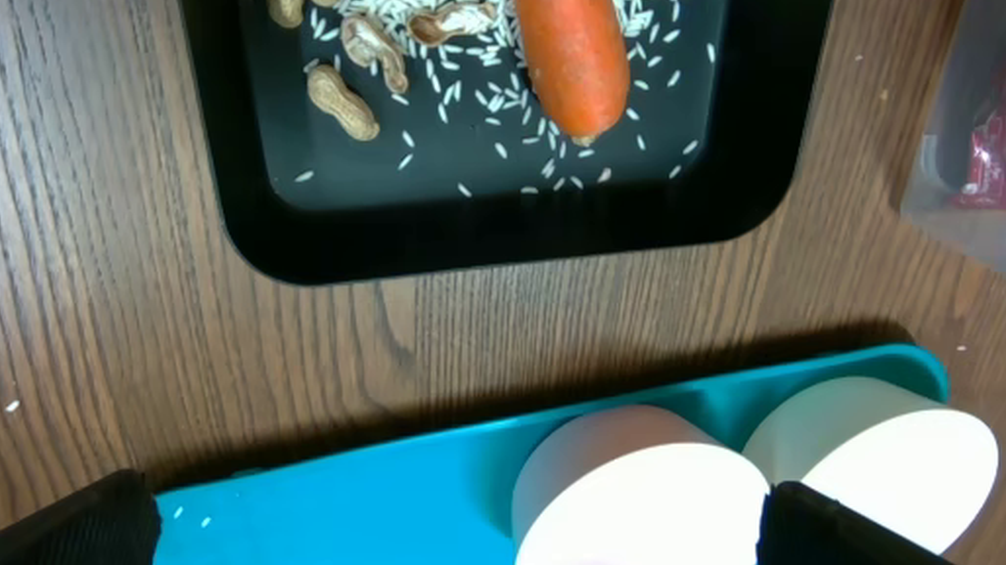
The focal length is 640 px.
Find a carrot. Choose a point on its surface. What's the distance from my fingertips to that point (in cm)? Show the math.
Where the fingertips would meet: pixel (453, 506), depth ≈ 9.5 cm
Carrot: pixel (568, 18), depth ≈ 18.6 cm
Ahead = object depth − fingertip depth = 18.6 − 9.5 = 9.1 cm
Right of the fingertips ≈ 3.3 cm
Down from the fingertips ≈ -11.1 cm
Distance = √(ahead² + right² + down²) = √(9.1² + 3.3² + (-11.1)²) = 14.7 cm
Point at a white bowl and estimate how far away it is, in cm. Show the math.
Position in the image: (891, 452)
Opposite edges: (778, 409), (985, 498)
Size in pixels = √((985 − 778)² + (498 − 409)²) = 225 px
True size ≈ 10.8 cm
Distance from the camera = focal length × true size ÷ size in pixels = 640 × 10.8 ÷ 225 = 30.7 cm
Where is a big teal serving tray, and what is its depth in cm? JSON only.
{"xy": [351, 540], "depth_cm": 30.1}
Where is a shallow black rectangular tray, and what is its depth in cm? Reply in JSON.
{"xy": [376, 227], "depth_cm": 22.8}
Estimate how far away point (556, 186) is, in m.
0.241
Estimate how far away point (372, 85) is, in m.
0.210
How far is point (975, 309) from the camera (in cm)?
32.0
